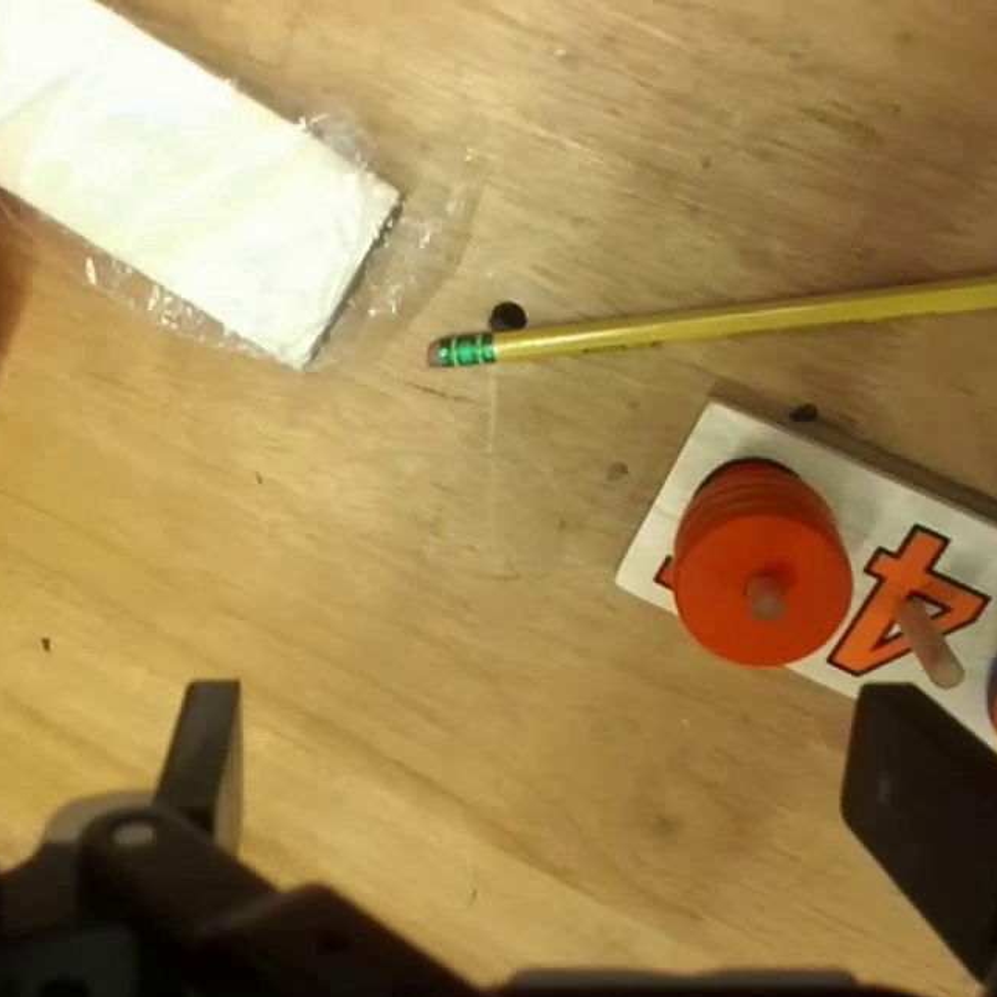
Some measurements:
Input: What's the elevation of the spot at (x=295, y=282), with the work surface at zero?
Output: 22 mm
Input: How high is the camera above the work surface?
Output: 303 mm
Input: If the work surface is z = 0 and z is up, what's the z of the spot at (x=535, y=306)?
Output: 0 mm
